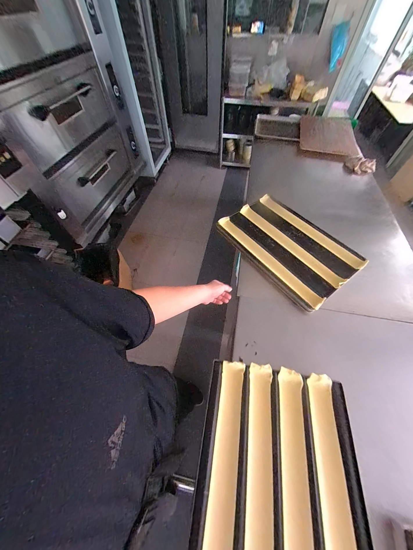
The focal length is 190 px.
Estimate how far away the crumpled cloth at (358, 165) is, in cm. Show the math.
Endpoints: (343, 165), (376, 165)
Real size ~ 21.6 cm
Size in pixels = 376 - 343 = 33 px
Distance = focal length * real size / size in pixels = 190 * 21.6 / 33 = 124.4 cm
